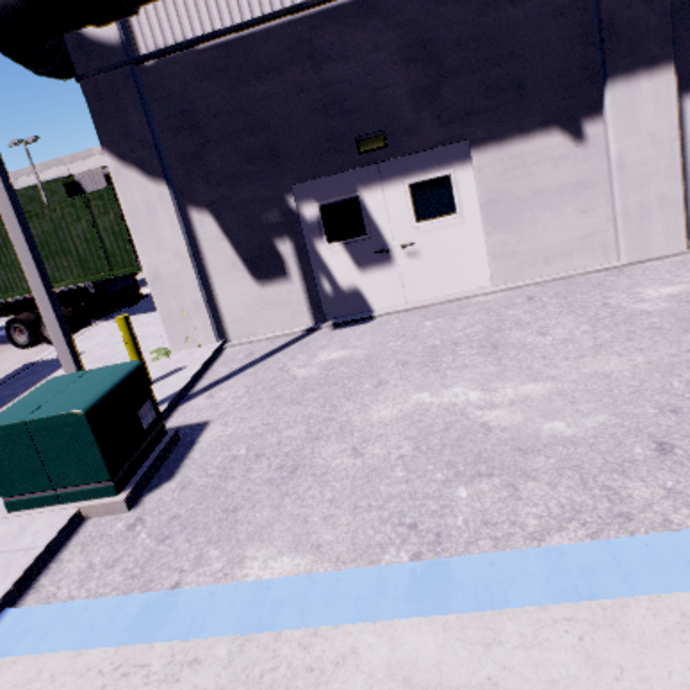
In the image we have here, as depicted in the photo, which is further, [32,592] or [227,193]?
[227,193]

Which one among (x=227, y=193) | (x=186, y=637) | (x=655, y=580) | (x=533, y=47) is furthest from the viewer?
(x=227, y=193)

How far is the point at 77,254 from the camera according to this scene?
14545 mm

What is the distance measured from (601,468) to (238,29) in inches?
317

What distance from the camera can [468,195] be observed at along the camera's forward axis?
31.5 ft

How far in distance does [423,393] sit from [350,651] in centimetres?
363

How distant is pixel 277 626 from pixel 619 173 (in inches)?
330

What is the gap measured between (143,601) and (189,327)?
6748 mm

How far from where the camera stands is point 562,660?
122 inches

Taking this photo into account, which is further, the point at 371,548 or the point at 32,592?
the point at 32,592

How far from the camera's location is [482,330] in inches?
325

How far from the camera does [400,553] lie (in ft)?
13.8

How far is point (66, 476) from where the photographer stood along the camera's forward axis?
18.5 feet

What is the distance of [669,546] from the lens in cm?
368

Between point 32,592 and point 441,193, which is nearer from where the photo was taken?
point 32,592

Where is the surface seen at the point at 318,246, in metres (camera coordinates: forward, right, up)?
(10.07, -0.50, 1.74)

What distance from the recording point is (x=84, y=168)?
6606 centimetres

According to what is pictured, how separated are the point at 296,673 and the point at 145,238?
8.30 metres

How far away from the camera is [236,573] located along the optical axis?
4393mm

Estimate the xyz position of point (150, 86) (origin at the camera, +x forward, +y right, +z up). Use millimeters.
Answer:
(9296, -3265, 4328)

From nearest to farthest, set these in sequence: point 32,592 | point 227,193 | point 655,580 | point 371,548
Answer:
point 655,580
point 371,548
point 32,592
point 227,193

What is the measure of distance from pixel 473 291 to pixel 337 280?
7.79 feet

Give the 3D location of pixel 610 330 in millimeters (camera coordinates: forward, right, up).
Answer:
(7190, 3229, 181)
